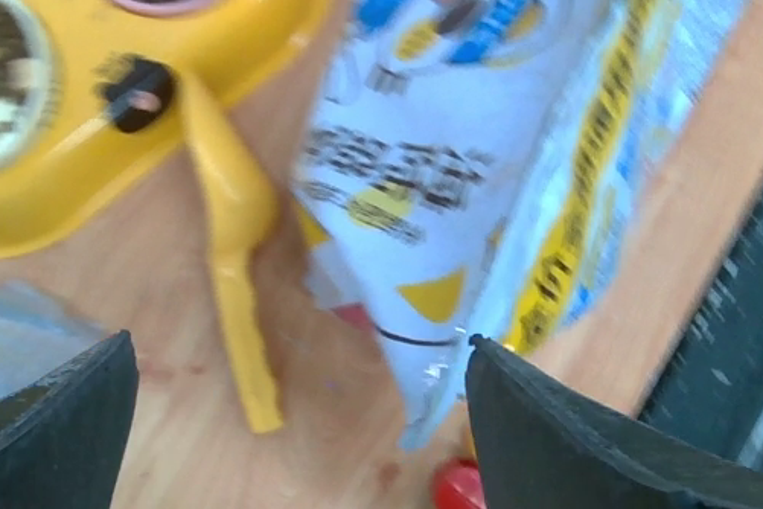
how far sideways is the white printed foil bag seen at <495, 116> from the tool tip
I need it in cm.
6.7 centimeters to the right.
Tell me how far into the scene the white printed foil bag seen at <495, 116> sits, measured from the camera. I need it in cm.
23.0 centimeters.
